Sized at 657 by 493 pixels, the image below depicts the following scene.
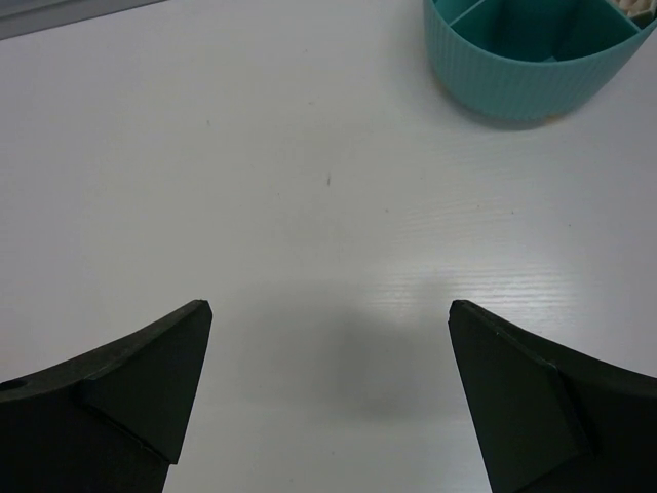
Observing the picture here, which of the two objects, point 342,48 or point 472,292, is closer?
point 472,292

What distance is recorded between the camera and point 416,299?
0.314 meters

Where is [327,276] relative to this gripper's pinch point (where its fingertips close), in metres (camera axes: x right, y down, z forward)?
(-0.004, -0.001, 0.183)

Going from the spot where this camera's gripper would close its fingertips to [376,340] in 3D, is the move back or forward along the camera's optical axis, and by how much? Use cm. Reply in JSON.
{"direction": "forward", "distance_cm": 16.7}

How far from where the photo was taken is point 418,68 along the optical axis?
33.9 centimetres

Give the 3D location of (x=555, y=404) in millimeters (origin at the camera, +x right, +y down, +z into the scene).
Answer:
(44, 30, 79)

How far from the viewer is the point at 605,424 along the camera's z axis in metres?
0.065

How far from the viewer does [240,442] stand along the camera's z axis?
33.0 centimetres

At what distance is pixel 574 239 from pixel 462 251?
3.14 inches

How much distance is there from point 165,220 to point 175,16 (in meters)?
0.211

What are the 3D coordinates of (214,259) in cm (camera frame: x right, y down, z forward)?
(-10.8, 0.7, 35.8)

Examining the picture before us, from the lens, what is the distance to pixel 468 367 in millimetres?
130

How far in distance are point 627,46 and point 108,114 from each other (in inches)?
17.13

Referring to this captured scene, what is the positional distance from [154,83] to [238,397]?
31.2 cm

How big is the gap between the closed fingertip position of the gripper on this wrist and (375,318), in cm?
17.6

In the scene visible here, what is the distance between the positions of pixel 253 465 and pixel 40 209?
1.091ft

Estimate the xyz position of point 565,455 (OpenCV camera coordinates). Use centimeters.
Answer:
(4.4, 3.9, 7.6)

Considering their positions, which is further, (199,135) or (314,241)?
(199,135)

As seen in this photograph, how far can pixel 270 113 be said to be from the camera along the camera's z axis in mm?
365

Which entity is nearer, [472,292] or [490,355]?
[490,355]

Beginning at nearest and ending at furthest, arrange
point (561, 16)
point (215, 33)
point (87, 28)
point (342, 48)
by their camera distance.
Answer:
point (561, 16) < point (342, 48) < point (215, 33) < point (87, 28)

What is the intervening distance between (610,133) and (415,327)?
0.206 m

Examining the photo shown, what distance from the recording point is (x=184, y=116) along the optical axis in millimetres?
385

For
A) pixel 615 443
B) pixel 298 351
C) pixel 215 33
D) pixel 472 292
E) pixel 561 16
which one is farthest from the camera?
pixel 215 33

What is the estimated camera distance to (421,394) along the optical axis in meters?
0.303

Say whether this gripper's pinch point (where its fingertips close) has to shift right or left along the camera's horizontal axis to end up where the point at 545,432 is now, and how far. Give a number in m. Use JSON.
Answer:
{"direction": "right", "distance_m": 0.047}

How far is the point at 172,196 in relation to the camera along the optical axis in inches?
14.80
